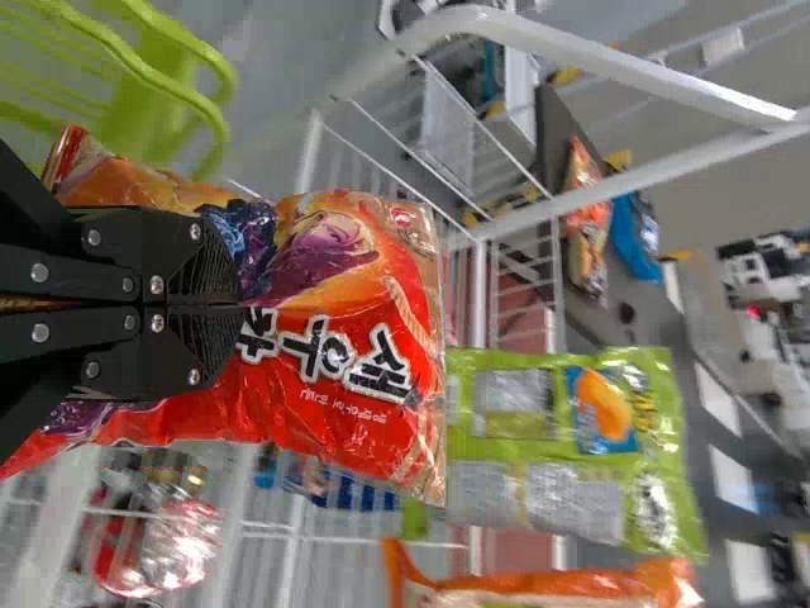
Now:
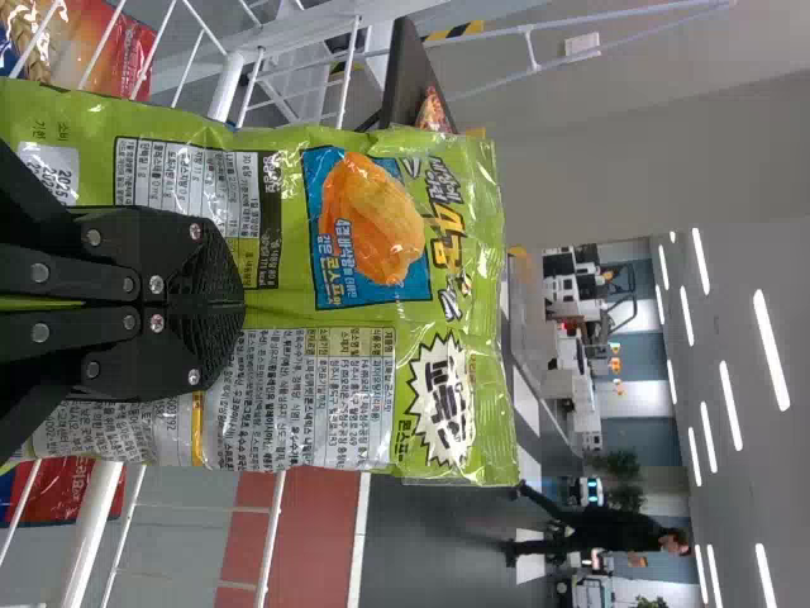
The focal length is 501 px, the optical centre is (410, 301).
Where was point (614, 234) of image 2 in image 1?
[793, 223]
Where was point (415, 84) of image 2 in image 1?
[560, 139]
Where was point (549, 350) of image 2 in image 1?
[739, 341]
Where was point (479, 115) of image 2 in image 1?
[623, 139]
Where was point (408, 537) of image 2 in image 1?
[606, 546]
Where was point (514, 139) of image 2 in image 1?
[663, 154]
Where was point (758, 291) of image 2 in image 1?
out of view
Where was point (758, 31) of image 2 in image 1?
out of view
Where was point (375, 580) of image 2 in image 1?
hidden
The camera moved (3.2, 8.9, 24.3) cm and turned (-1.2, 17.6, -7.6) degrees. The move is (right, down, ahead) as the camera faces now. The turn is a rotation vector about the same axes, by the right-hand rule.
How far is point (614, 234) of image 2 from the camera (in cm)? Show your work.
Match in image 1: (793, 223)
Lens distortion: small
With the camera's turn undone = (793, 223) rotated by (1.2, -17.6, 7.6) degrees = (597, 260)
Parallax in y = 260 − 234 = 26 px
Pixels from centre = 260 − 301 = -41 px
Depth = (focal length × move down − pixels from centre × move ahead) / parallax = (501 × 8.9 − (-41) × 24.3) / 26 = (4458.9 − (-996.3)) / 26 = 5455.2 / 26 = 209.8 cm
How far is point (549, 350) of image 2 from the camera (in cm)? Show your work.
Match in image 1: (739, 341)
Lens distortion: small
With the camera's turn undone = (739, 341) rotated by (1.2, -17.6, 7.6) degrees = (545, 354)
Parallax in x = 545 − 549 = -4 px, too small to triangulate
Depth ≈ 672.9 cm
